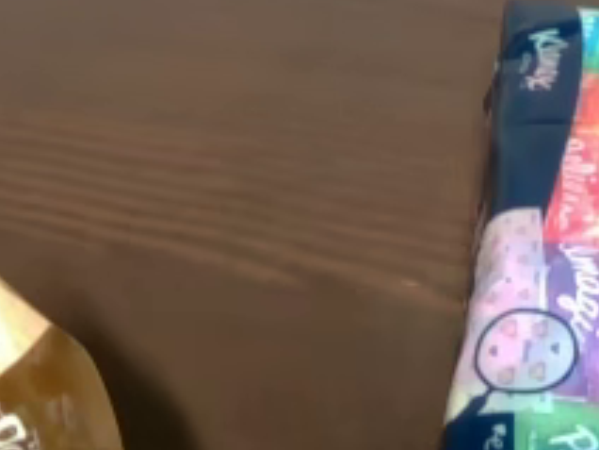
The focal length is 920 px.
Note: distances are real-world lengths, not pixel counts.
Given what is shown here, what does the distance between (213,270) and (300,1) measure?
0.22 m

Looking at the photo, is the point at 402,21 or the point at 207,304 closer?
the point at 207,304

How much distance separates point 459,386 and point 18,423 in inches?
4.12

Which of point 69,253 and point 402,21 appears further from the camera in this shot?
point 402,21

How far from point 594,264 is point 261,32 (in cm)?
27.7

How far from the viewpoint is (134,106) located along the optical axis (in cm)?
43.7

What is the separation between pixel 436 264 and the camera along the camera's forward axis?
0.35 metres

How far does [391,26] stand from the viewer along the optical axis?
1.596ft

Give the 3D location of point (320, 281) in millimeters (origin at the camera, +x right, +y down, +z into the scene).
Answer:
(9, 21, 345)

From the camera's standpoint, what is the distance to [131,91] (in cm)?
44.6

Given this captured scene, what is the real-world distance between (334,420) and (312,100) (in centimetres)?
18.5

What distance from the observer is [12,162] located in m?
0.41

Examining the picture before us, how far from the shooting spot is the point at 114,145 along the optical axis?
0.41 m

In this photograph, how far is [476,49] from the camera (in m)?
0.47

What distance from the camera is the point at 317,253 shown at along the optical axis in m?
0.35

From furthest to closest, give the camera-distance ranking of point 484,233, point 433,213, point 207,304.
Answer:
point 433,213, point 207,304, point 484,233

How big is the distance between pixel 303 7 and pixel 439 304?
0.23m

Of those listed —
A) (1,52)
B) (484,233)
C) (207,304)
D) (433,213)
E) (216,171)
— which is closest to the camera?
(484,233)

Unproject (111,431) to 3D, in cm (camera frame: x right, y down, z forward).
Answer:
(-4.3, 4.8, 22.7)

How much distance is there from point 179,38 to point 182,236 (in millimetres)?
157

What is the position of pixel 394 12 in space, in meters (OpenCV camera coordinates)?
(0.053, -0.117, 0.497)

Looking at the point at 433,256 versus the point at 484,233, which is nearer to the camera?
the point at 484,233

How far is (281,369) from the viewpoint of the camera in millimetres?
314
